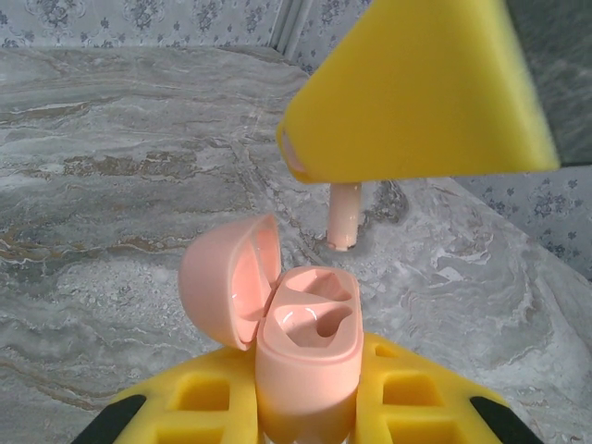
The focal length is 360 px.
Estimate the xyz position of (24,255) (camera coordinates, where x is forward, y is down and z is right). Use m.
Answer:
(0.240, 0.022, -0.184)

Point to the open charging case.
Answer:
(305, 344)

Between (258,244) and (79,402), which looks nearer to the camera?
(258,244)

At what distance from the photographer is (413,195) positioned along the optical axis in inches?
19.81

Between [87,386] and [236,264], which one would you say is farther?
[87,386]

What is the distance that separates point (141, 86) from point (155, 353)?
0.339 meters

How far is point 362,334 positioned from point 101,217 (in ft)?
0.896

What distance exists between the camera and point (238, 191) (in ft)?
1.209

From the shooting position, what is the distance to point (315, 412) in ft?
0.205

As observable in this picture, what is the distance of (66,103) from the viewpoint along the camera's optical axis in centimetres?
36.3

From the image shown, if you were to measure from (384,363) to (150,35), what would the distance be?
0.615 metres

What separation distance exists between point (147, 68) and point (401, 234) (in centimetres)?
38.7

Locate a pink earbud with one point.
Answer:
(345, 215)

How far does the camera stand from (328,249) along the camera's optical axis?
0.360m

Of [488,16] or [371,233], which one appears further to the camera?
[371,233]

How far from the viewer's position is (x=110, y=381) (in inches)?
8.18

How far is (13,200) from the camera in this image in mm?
265

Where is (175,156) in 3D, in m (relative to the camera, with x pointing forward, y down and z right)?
(0.369, -0.067, -0.128)

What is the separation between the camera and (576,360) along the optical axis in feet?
1.267
